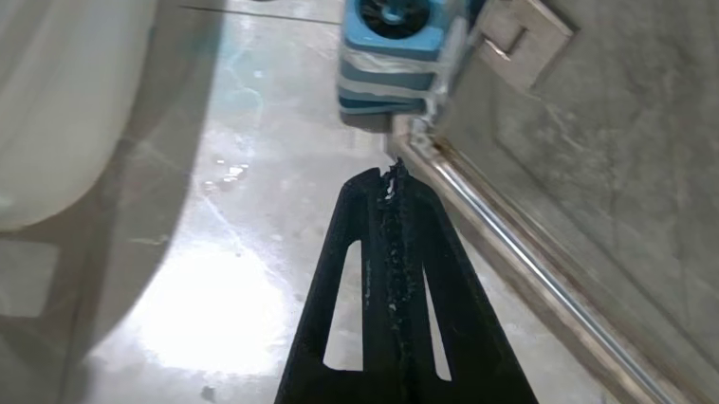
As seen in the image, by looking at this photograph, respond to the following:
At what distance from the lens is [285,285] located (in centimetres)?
67.5

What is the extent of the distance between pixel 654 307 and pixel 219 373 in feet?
1.438

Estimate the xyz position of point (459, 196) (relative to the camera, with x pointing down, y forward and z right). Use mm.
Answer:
(-5, 677, 109)

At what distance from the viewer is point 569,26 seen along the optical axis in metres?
0.490

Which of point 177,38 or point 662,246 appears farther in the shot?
point 177,38

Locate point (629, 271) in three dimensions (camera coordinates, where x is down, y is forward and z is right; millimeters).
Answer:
(67, 590, 255)

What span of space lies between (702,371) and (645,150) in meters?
0.243

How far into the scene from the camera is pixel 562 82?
530 millimetres

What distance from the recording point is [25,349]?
623 mm

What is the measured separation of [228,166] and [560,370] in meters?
0.436

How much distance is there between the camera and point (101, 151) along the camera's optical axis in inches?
27.16

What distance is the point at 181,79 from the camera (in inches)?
29.79

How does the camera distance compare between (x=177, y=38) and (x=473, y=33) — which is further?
(x=177, y=38)

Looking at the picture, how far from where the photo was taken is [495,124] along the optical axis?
1.981 ft

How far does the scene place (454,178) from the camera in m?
0.674

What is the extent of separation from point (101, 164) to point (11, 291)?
0.552ft

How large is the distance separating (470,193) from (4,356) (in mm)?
522

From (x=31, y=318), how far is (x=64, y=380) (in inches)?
3.08

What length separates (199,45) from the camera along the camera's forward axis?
0.776 m

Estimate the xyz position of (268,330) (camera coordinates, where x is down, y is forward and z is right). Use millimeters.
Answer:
(139, 656, -97)

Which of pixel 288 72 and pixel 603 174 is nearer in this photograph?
pixel 603 174
